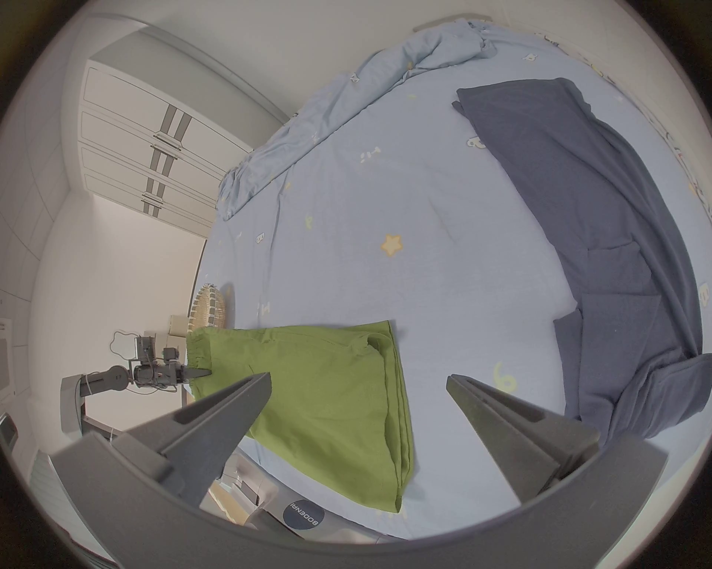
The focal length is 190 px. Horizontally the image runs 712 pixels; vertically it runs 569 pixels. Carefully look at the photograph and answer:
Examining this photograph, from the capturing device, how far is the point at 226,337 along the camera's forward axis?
384mm

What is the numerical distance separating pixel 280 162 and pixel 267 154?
0.119 metres

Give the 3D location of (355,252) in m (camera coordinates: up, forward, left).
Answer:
(0.056, 0.317, -0.002)

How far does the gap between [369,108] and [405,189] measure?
38.4cm

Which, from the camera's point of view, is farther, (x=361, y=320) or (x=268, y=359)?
(x=268, y=359)

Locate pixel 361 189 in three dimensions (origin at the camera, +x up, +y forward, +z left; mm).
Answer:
(186, 350, -14)

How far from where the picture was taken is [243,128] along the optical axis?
3.081 ft

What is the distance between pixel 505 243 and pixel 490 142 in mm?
174

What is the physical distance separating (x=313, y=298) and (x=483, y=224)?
0.292 metres

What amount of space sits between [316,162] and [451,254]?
0.478 meters

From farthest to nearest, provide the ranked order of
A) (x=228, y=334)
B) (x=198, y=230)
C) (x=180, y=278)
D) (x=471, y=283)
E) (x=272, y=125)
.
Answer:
(x=180, y=278), (x=198, y=230), (x=272, y=125), (x=228, y=334), (x=471, y=283)

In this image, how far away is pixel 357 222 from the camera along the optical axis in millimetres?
333

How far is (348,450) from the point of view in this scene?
217 millimetres

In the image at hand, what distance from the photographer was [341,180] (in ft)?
1.297

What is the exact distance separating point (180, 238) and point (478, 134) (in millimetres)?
3877

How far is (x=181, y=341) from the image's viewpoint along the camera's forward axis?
2285 millimetres

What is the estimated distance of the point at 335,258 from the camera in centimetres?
34.0

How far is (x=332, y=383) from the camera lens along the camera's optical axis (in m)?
0.265

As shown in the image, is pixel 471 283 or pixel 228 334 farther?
pixel 228 334

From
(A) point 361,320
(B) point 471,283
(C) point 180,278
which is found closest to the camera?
(B) point 471,283

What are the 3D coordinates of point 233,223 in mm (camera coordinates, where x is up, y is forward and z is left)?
(303, 810, 590)

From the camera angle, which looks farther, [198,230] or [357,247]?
[198,230]

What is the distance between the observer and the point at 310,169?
1.635ft
